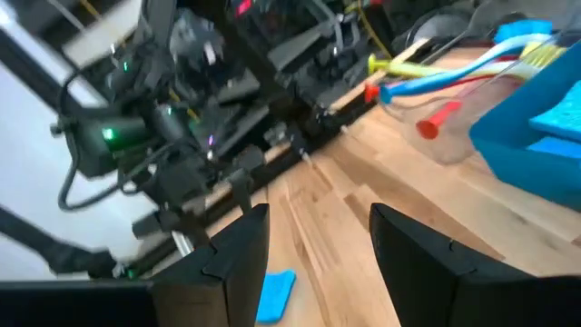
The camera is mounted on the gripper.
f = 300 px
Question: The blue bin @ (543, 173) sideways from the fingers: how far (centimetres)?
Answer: 21.0 centimetres to the right

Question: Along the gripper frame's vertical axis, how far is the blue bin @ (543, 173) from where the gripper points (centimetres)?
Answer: 4.4 centimetres down

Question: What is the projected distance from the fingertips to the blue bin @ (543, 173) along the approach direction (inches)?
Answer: 5.7 inches

